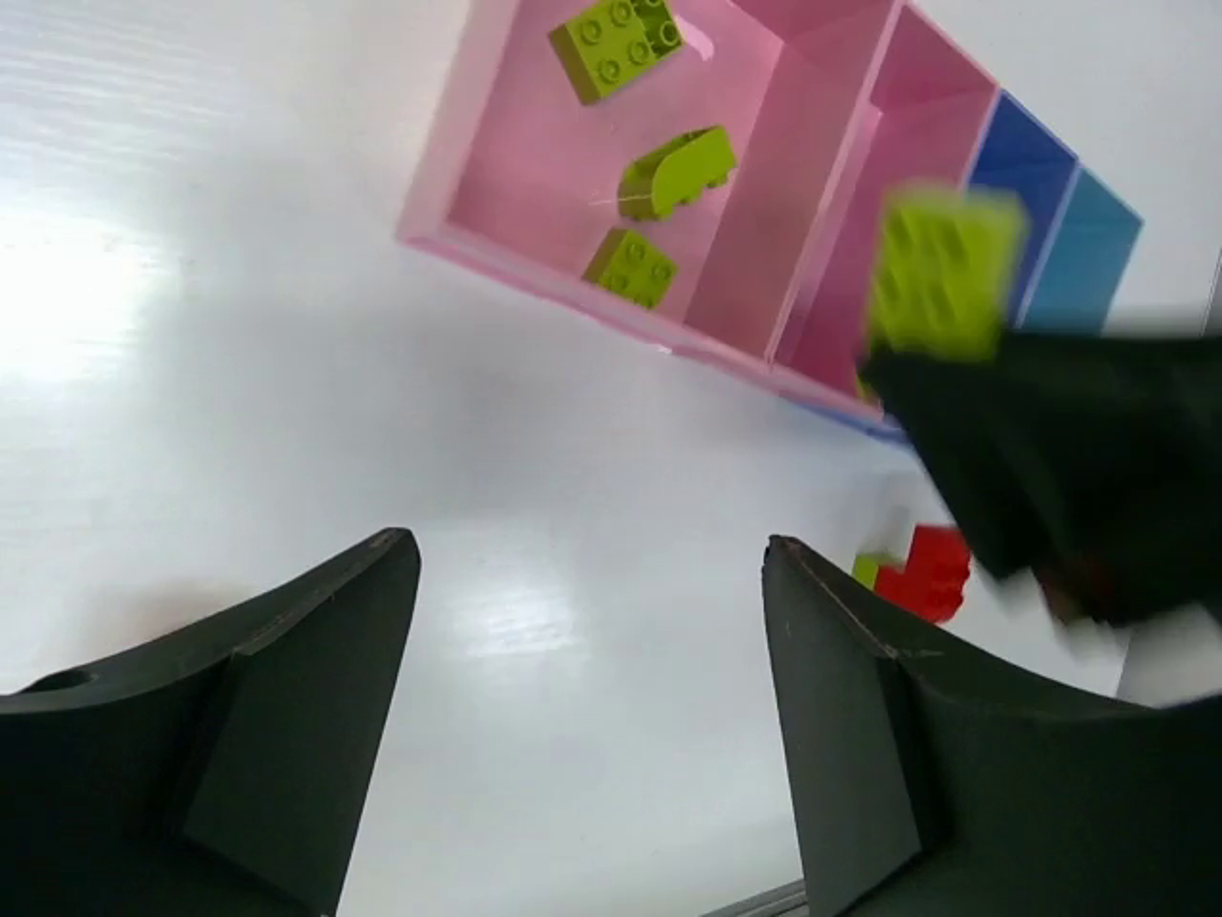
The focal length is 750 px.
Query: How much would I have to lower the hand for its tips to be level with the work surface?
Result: 20.0 centimeters
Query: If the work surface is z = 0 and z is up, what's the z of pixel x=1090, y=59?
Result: 0.0 centimeters
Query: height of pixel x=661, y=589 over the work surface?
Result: 0.0 centimeters
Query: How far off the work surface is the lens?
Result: 32.8 centimeters
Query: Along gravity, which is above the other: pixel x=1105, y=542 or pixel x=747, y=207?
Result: pixel x=1105, y=542
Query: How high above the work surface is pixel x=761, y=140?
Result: 1.5 centimeters
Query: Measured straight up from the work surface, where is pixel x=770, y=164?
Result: 2.9 centimeters
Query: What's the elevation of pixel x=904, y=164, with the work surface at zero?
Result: 3.6 centimeters
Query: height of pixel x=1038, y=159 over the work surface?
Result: 5.8 centimeters
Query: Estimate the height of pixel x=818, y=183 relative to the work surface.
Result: 6.6 centimeters
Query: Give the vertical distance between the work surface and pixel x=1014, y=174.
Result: 4.3 centimeters
